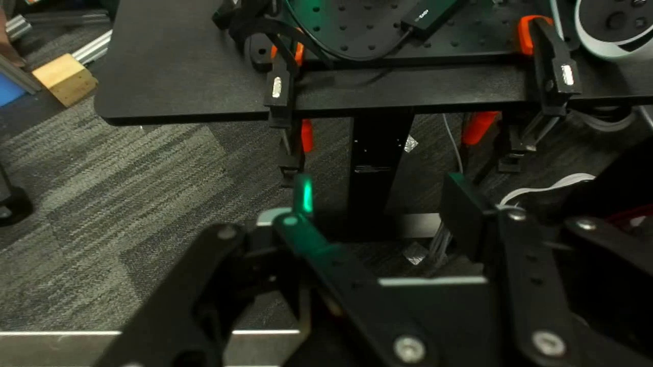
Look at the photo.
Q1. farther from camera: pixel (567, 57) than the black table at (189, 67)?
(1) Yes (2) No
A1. (2)

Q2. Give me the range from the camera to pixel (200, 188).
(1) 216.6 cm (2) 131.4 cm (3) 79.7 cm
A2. (2)

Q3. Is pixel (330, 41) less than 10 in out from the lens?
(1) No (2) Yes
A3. (1)

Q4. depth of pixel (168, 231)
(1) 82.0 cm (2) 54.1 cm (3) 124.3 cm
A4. (3)

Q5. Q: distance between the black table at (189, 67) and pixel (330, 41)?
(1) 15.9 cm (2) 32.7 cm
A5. (1)

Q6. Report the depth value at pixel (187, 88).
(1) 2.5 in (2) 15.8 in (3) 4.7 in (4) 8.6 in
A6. (2)

